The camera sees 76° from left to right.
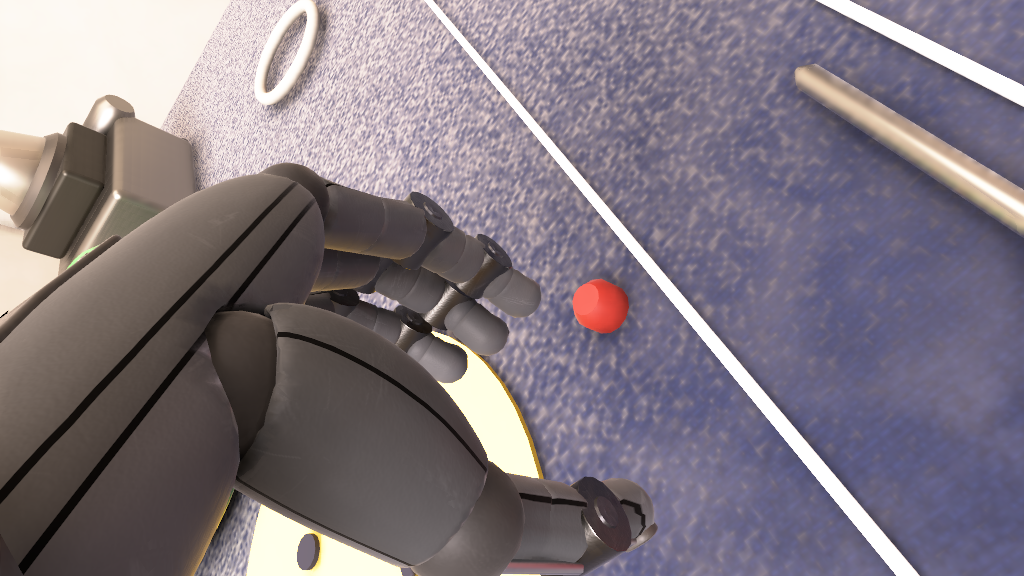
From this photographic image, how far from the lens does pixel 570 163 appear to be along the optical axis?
329 mm

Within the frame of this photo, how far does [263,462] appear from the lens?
76 mm

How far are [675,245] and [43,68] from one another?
73.33 inches

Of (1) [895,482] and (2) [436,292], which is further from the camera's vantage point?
(1) [895,482]

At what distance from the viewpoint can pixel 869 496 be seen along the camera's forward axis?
0.650ft

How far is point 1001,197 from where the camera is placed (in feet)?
0.59

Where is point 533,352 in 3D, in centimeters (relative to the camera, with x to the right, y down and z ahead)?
(1.0, 3.1, 31.3)

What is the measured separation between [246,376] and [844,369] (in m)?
0.20

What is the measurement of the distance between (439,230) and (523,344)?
0.578ft

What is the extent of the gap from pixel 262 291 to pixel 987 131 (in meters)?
0.22

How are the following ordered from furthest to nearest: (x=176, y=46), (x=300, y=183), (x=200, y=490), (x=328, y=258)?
(x=176, y=46), (x=328, y=258), (x=300, y=183), (x=200, y=490)

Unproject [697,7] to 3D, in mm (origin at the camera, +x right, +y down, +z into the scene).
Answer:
(85, -129, 303)

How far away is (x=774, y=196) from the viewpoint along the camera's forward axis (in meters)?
0.25

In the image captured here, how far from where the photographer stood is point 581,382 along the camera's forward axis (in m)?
0.29

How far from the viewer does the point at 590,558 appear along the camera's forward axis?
0.11 metres

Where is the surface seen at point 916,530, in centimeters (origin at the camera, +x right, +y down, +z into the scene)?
(11.5, 6.9, 18.8)

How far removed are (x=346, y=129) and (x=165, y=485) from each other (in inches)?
19.69

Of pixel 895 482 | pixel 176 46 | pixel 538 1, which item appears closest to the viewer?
pixel 895 482

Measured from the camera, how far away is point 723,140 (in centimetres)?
27.2

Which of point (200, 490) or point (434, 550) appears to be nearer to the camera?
point (200, 490)

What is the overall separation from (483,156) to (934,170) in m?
0.24

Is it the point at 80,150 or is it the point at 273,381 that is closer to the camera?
the point at 273,381

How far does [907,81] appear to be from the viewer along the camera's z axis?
0.23 m
